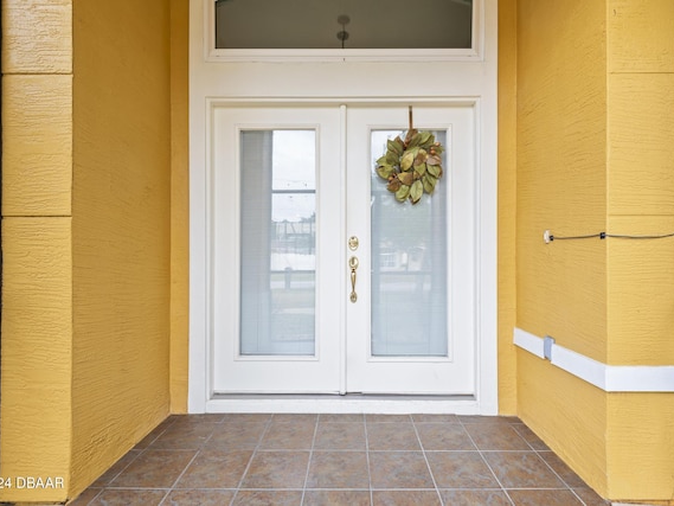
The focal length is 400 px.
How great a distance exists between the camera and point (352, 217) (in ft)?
7.68

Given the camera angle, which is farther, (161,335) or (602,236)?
(161,335)

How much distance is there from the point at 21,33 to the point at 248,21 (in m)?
1.18

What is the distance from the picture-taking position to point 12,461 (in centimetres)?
151

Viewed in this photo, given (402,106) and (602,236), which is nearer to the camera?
(602,236)

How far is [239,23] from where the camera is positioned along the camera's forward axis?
235 cm

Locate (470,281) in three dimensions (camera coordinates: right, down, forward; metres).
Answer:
(0.77, 0.16, 2.30)

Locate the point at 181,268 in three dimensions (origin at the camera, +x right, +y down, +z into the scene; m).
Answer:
(-0.88, 0.09, 2.31)

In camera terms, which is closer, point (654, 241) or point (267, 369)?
point (654, 241)

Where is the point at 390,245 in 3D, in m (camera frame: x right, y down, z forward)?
(0.31, -0.04, 2.36)

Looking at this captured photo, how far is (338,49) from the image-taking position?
7.50 feet

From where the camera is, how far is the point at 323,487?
1.59 metres

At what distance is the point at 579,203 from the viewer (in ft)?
5.36

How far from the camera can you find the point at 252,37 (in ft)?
7.69

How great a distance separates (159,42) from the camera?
2181 millimetres

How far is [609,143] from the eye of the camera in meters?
1.48

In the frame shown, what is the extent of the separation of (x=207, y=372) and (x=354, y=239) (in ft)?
3.69

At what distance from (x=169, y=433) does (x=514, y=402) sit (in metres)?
1.85

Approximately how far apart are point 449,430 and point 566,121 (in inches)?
62.0

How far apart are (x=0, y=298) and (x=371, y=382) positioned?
5.75 feet

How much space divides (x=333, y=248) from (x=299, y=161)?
549 mm
